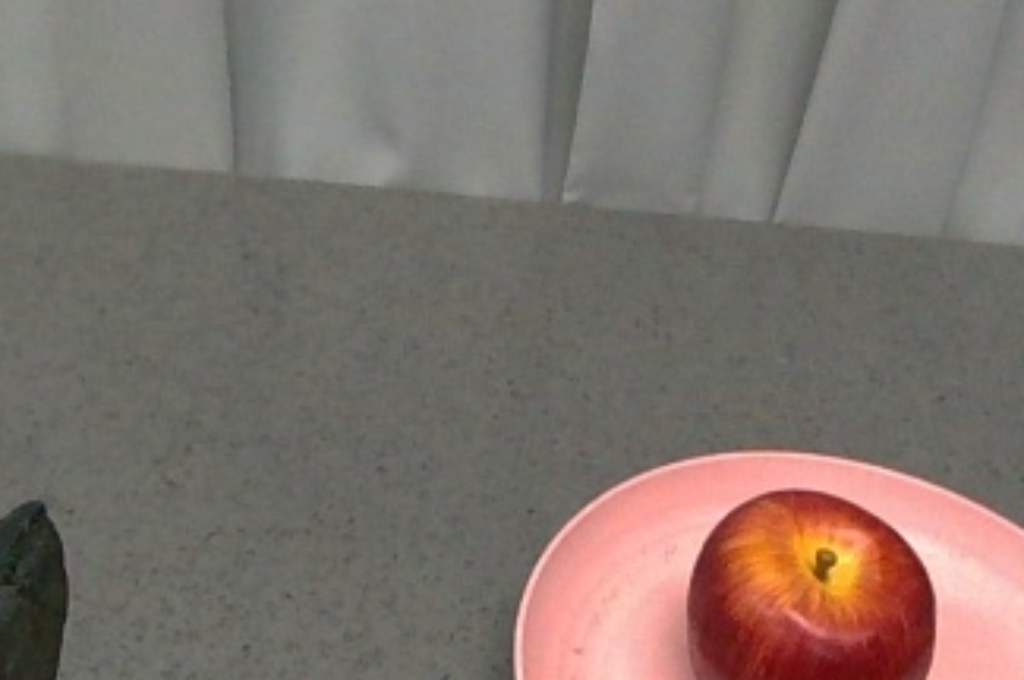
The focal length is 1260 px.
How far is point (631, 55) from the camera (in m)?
0.688
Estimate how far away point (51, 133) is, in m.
0.765
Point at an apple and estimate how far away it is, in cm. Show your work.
Pixel: (811, 593)
Opposite edges: (688, 624), (934, 624)
Size in pixels = 934 - 688 = 246 px
Physical size ≈ 7.7 cm
Depth = focal length × physical size / size in pixels = 1260 × 7.7 / 246 = 39.4 cm
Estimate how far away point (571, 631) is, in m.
0.451
